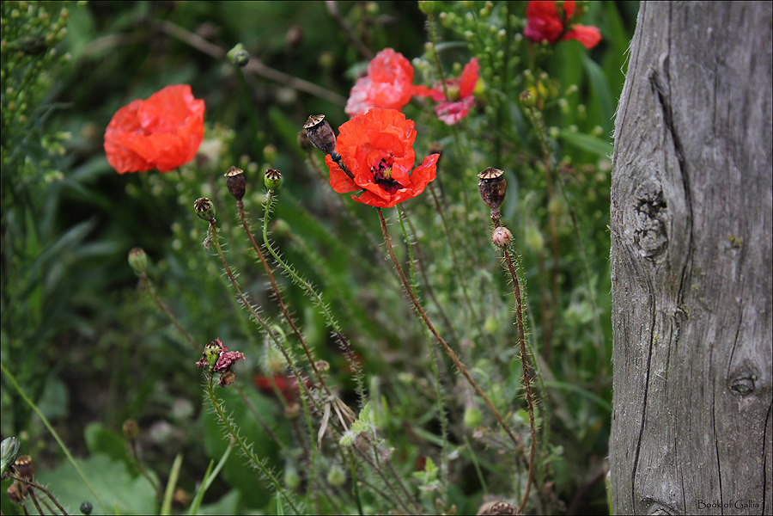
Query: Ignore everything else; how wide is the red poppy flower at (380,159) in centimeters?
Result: 5.7 cm
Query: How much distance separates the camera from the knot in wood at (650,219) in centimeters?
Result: 42.6 cm
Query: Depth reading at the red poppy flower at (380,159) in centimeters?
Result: 48.1 cm
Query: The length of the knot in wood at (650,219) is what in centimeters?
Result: 3.9 cm
